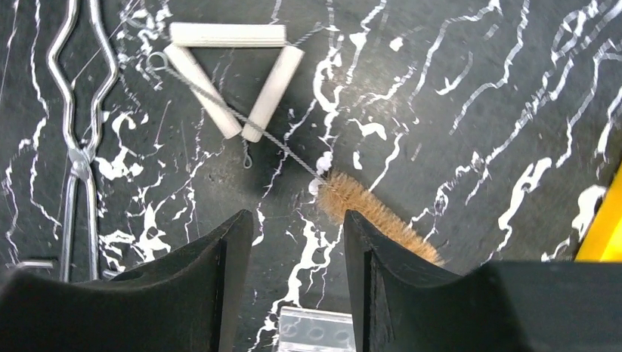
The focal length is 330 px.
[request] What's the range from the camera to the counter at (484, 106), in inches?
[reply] 7 in
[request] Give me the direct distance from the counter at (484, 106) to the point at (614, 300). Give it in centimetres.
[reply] 18 cm
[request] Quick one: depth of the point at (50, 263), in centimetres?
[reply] 20 cm
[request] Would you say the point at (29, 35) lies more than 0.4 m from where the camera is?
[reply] nope
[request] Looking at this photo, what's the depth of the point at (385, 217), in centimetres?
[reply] 21 cm
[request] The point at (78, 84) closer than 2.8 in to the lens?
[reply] nope
